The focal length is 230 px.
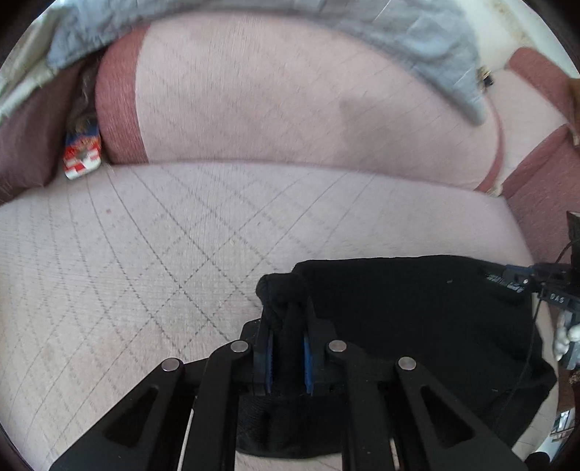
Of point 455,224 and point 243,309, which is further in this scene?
point 455,224

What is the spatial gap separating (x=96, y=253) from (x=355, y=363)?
22.2 cm

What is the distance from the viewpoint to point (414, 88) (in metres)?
0.229

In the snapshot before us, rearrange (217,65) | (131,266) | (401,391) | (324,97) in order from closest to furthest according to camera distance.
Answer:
(401,391) < (131,266) < (217,65) < (324,97)

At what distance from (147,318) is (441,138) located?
0.447 metres

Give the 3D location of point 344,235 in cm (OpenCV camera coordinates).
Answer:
(5.2, 0.0, 21.5)

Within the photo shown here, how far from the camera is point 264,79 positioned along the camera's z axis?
0.212 meters

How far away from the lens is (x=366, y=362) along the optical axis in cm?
6.5

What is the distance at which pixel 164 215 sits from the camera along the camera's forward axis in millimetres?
192

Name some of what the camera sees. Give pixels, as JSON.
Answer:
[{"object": "grey quilted blanket", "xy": [418, 37]}]

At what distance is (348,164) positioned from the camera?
1.018 ft

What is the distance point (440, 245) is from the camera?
0.776ft

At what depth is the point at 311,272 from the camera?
17.0cm

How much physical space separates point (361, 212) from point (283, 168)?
105 millimetres

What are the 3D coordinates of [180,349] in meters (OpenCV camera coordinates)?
(-0.077, 0.080, 0.131)

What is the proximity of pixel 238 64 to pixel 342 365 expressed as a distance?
28.1 cm

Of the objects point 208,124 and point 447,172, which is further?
point 447,172

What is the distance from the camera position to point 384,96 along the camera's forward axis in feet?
0.782
